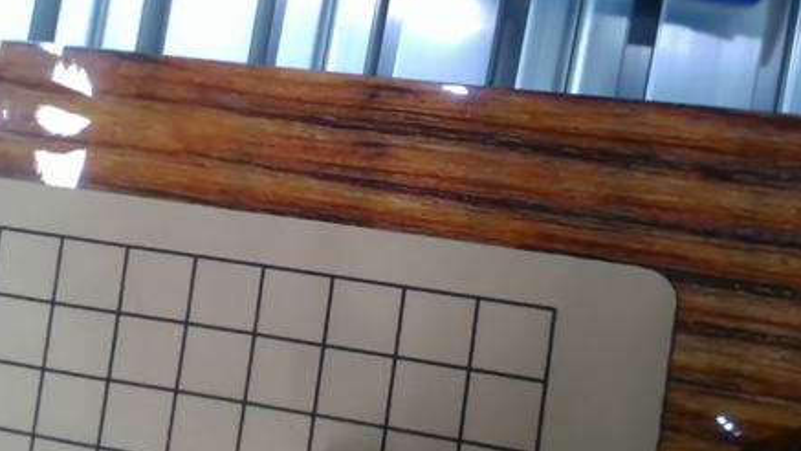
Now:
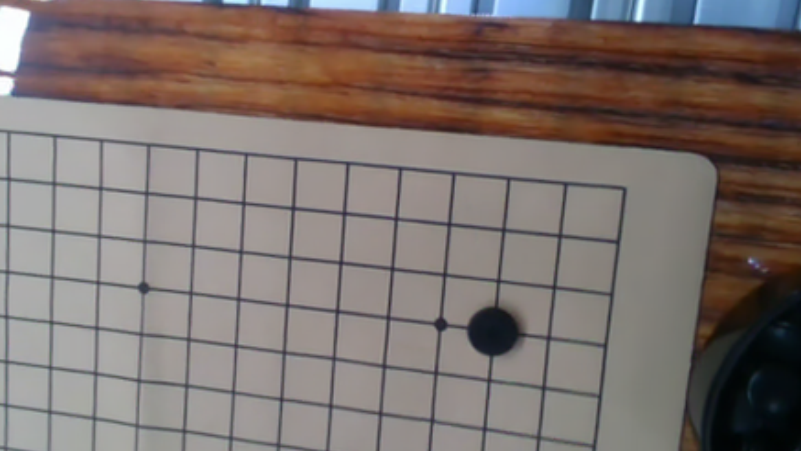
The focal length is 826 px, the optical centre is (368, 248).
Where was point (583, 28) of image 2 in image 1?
[505, 98]
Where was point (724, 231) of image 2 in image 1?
[686, 376]
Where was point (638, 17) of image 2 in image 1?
[575, 89]
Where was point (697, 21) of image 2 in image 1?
[650, 97]
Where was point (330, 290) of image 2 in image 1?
[159, 428]
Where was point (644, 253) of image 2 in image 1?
[580, 399]
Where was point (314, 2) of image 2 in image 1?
[168, 50]
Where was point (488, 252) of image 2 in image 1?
[373, 386]
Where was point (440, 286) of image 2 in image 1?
[307, 430]
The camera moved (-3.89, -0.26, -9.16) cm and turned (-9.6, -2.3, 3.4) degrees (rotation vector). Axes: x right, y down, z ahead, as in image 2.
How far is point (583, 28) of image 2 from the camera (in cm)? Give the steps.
Same point in image 1: (505, 98)
Lens distortion: small
With the camera's turn undone = (505, 98) rotated by (9.6, 2.3, -3.4) degrees = (533, -62)
Shift in y = -62 - 28 = -90 px
Pixels from centre = -62 - 248 = -310 px
Depth = (focal length * move down - pixels from centre * move ahead) / shift = (826 * (-0.26) - (-310) * (-9.16)) / (-90) = (-214.76 - 2839.6) / (-90) = -3054.36 / (-90) = 33.9 cm
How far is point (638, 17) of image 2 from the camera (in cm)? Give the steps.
Same point in image 1: (575, 89)
Lens distortion: small
With the camera's turn undone = (575, 89) rotated by (9.6, 2.3, -3.4) degrees = (607, -77)
Shift in y = -77 - 17 = -94 px
Pixels from centre = -77 - 248 = -325 px
Depth = (focal length * move down - pixels from centre * move ahead) / shift = (826 * (-0.26) - (-325) * (-9.16)) / (-94) = (-214.76 - 2977) / (-94) = -3191.76 / (-94) = 34.0 cm
